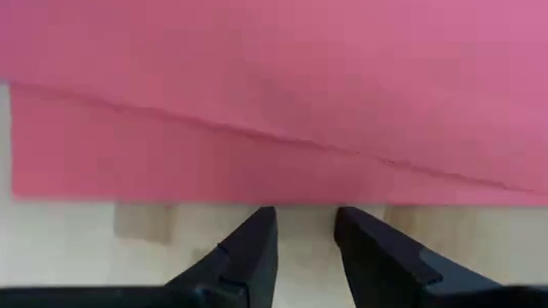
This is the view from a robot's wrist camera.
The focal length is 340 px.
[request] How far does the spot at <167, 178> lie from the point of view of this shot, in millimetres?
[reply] 98mm
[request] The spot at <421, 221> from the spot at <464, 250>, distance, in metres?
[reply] 0.016m
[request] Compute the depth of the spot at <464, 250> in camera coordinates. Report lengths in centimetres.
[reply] 9.2cm
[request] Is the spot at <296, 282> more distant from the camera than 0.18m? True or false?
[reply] false
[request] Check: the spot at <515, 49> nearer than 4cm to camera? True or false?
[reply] false
